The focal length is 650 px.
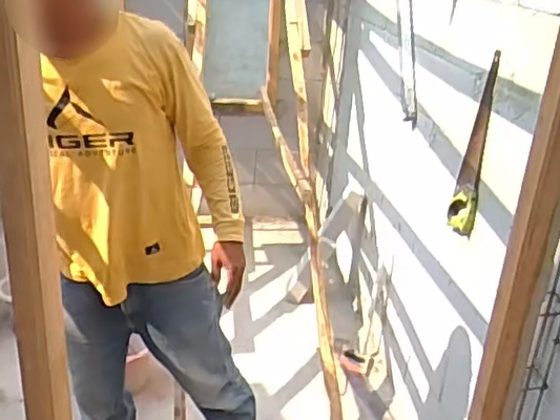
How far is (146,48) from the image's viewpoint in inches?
50.33

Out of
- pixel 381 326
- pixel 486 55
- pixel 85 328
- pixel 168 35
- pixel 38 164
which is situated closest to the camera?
pixel 38 164

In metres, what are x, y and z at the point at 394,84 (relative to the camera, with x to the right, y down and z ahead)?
(0.410, -0.449, 2.312)

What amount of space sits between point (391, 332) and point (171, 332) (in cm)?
107.6

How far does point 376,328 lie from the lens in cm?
246.1

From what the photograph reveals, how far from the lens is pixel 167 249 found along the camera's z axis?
57.94 inches

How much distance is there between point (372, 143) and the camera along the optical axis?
259.4cm

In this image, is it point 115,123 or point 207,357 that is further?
point 207,357

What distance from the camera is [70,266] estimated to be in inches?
56.75

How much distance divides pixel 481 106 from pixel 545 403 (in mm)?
767

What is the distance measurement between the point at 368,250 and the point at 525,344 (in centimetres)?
160.9

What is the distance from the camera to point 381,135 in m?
2.49

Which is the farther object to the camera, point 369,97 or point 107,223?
point 369,97

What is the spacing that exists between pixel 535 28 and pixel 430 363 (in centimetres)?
111.2

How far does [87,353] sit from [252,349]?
1.02 metres

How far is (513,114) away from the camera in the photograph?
1592mm

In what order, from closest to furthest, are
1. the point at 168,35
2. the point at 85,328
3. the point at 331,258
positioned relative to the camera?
the point at 168,35 < the point at 85,328 < the point at 331,258

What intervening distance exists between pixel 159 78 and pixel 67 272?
484 mm

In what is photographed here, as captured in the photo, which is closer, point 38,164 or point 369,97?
point 38,164

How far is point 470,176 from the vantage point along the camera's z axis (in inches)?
69.64

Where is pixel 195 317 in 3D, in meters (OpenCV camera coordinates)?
(-0.204, 0.262, 1.577)

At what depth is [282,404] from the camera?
2249 mm

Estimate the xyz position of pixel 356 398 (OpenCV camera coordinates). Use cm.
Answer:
(26.8, 65.9, 226.2)
